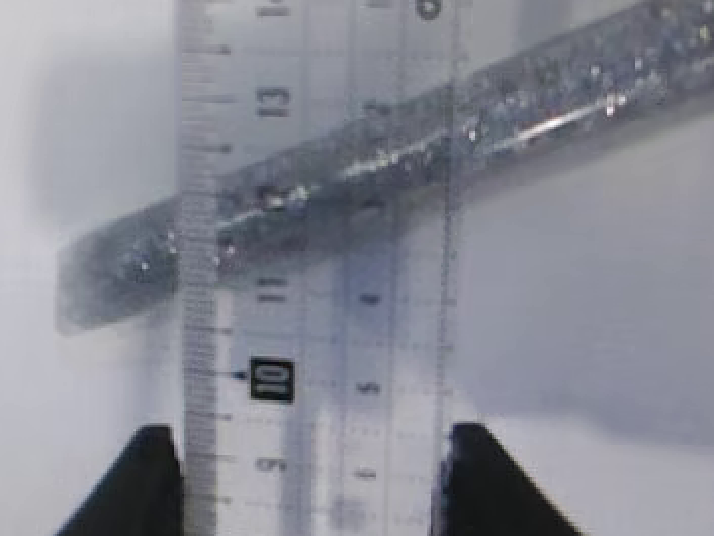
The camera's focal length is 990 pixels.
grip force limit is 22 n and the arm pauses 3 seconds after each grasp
What's the as-the-crow-flies distance from the spot at (35, 152) to the ruler at pixel (312, 304), in centimetres? Format: JSON
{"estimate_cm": 6.5}
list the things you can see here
a clear ruler, a glittery rod or tube, two dark gripper fingers
How much distance separates the camera from the ruler at pixel (312, 304), in centimetres? Format: JSON
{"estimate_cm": 10.4}
Estimate the distance between the camera and the spot at (13, 320). Answer in centimetres. Format: JSON
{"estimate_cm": 15.3}
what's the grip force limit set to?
22 n
Estimate the distance between the camera and the spot at (35, 152). Answer in centimetres. Format: JSON
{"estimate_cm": 14.7}
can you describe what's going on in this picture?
a clear ruler with black markings is held upright between two dark gripper fingers at the bottom. a greyish, glittery see-through rod or tube runs diagonally behind it. the background is plain and pale, and the image is a bit blurry.
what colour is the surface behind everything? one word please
white
